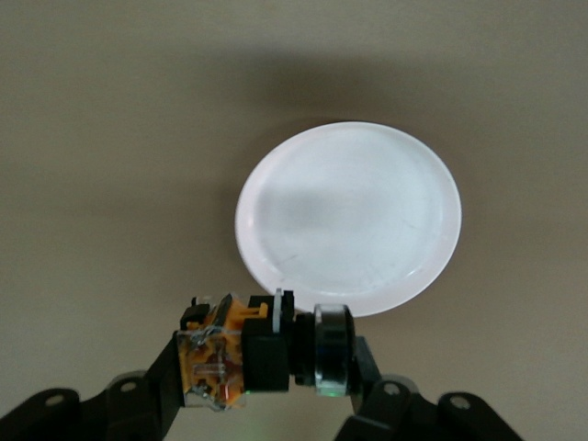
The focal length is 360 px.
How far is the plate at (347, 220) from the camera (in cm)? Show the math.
Real size ≈ 18.3 cm
Edges: (238, 204), (458, 231)
Size in the image = sqrt((458 - 238)^2 + (231 - 204)^2) = 222 px
Distance = focal length * real size / size in the image = 360 * 18.3 / 222 = 29.7 cm
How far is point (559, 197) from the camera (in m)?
0.292
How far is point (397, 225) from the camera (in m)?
0.309
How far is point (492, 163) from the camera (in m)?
0.281
